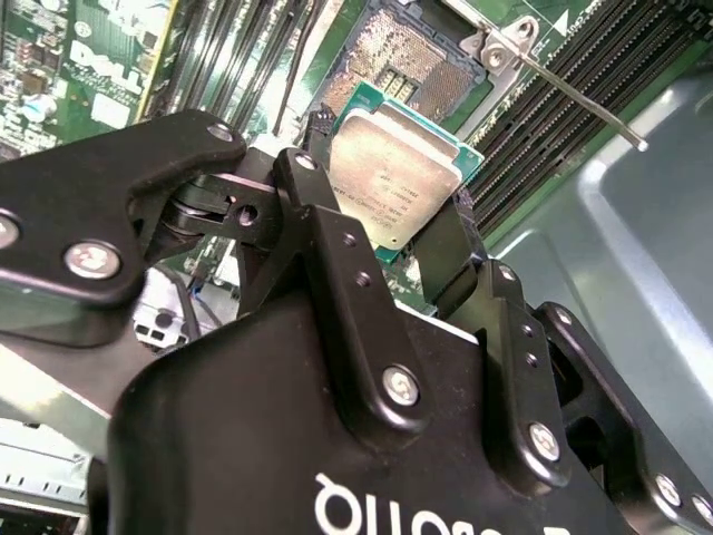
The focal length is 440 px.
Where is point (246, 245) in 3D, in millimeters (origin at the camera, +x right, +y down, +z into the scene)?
(-28, -5, 114)

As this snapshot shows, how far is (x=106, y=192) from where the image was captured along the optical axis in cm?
7.3

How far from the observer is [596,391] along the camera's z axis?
10.7cm

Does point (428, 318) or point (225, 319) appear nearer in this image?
point (428, 318)

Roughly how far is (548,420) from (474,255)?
62 mm

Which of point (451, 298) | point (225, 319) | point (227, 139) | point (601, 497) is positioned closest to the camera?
point (601, 497)

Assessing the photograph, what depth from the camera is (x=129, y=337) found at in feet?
0.225

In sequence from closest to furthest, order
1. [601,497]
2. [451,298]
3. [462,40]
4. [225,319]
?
[601,497]
[451,298]
[462,40]
[225,319]

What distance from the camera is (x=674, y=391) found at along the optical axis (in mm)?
129

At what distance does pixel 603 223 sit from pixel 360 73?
114 millimetres

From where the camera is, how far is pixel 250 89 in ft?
0.570

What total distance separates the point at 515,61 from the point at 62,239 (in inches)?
6.36

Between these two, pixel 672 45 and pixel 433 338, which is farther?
pixel 672 45

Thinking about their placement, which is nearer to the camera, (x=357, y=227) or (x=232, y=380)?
(x=232, y=380)

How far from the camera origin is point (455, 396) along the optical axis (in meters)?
0.083

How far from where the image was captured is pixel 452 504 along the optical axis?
6.4cm

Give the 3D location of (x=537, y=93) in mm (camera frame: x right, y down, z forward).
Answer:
(72, -68, 172)

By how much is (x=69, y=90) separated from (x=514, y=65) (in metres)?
0.176

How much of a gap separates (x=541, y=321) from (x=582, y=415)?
1.05 inches

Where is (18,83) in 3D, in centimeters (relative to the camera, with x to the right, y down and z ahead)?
(-13.5, -7.4, 17.5)

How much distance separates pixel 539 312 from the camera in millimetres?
126

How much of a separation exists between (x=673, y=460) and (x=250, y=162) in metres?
0.121

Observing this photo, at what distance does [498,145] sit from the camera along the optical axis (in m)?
0.187
